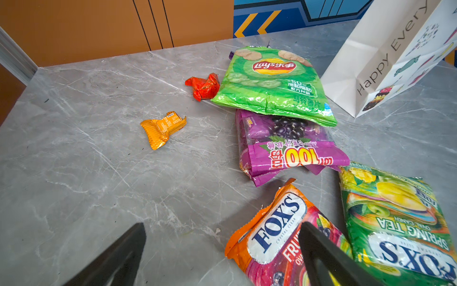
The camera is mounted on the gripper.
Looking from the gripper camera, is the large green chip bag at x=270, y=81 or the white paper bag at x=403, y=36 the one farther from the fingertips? white paper bag
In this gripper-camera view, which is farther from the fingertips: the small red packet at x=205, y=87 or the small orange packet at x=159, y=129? small red packet
